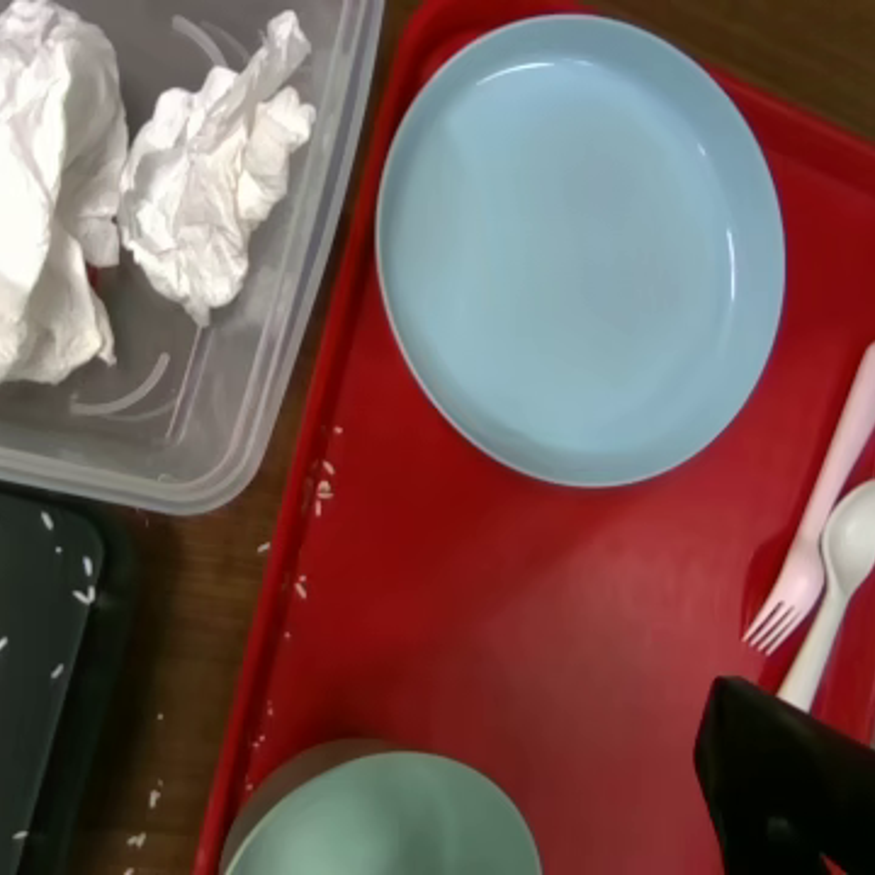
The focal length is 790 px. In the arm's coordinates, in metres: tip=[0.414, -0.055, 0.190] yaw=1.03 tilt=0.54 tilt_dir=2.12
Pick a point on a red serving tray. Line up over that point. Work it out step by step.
Red serving tray: pixel (506, 635)
Spot straight below the gripper: (171, 540)
Gap right in the picture ≈ 0.137 m
Gap up in the picture ≈ -0.041 m
Picture right, in the arm's axes = (cos(yaw), sin(yaw)) = (cos(1.03), sin(1.03)) = (0.515, 0.857)
Picture up, in the arm's axes = (-sin(yaw), cos(yaw)) = (-0.857, 0.515)
Move = gap right × picture right + gap up × picture up = 0.137 × (0.515, 0.857) + (-0.041) × (-0.857, 0.515) = (0.106, 0.096) m
New position = tip + move = (0.414, -0.055) + (0.106, 0.096) = (0.520, 0.041) m
Distance to move = √(0.106² + 0.096²) = 0.143 m
Already lined up (within 0.02 m)? 0.143 ≥ 0.02, so no
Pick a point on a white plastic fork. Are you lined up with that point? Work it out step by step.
White plastic fork: pixel (798, 584)
Spot straight below the gripper: (171, 540)
Gap right in the picture ≈ 0.277 m
Gap up in the picture ≈ -0.024 m
Picture right, in the arm's axes = (cos(yaw), sin(yaw)) = (cos(1.03), sin(1.03)) = (0.515, 0.857)
Picture up, in the arm's axes = (-sin(yaw), cos(yaw)) = (-0.857, 0.515)
Move = gap right × picture right + gap up × picture up = 0.277 × (0.515, 0.857) + (-0.024) × (-0.857, 0.515) = (0.163, 0.225) m
New position = tip + move = (0.414, -0.055) + (0.163, 0.225) = (0.577, 0.170) m
Distance to move = √(0.163² + 0.225²) = 0.278 m
Lined up (within 0.02 m)? 0.278 ≥ 0.02, so no
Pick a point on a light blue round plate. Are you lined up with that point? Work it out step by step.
Light blue round plate: pixel (582, 241)
Spot straight below the gripper: (171, 540)
Gap right in the picture ≈ 0.167 m
Gap up in the picture ≈ 0.122 m
Picture right, in the arm's axes = (cos(yaw), sin(yaw)) = (cos(1.03), sin(1.03)) = (0.515, 0.857)
Picture up, in the arm's axes = (-sin(yaw), cos(yaw)) = (-0.857, 0.515)
Move = gap right × picture right + gap up × picture up = 0.167 × (0.515, 0.857) + 0.122 × (-0.857, 0.515) = (-0.019, 0.206) m
New position = tip + move = (0.414, -0.055) + (-0.019, 0.206) = (0.395, 0.151) m
Distance to move = √((-0.019)² + 0.206²) = 0.207 m
Lined up (within 0.02 m)? 0.207 ≥ 0.02, so no
